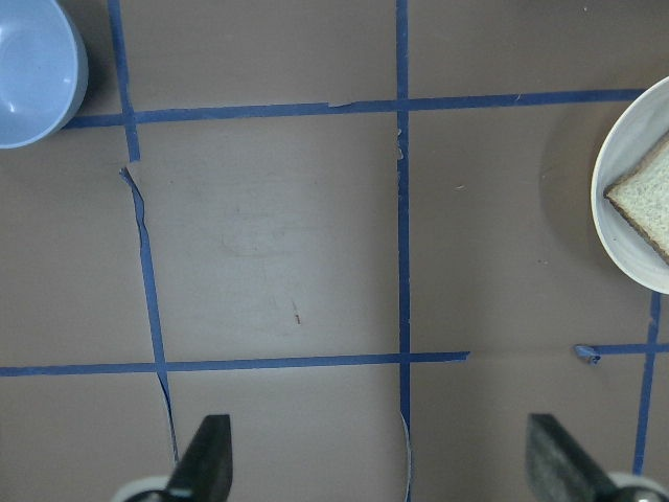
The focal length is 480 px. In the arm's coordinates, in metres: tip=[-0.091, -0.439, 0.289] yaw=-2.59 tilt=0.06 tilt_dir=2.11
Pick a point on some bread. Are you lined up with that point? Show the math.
Bread: at (640, 194)
Going straight down, the gripper lands at: (352, 258)
Gap right in the image ~ 0.249 m
Gap up in the image ~ 0.057 m
Image right, in the arm's axes = (cos(yaw), sin(yaw)) = (cos(-2.59), sin(-2.59)) = (-0.852, -0.524)
Image up, in the arm's axes = (-sin(yaw), cos(yaw)) = (0.524, -0.852)
Move = gap right * image right + gap up * image up = 0.249 * (-0.852, -0.524) + 0.057 * (0.524, -0.852) = (-0.182, -0.179) m
Goal = tip + move = (-0.091, -0.439) + (-0.182, -0.179) = (-0.273, -0.618) m
Length of the move = sqrt((-0.182)**2 + (-0.179)**2) = 0.255 m
Lined up (within 0.02 m)? 0.255 >= 0.02, so no
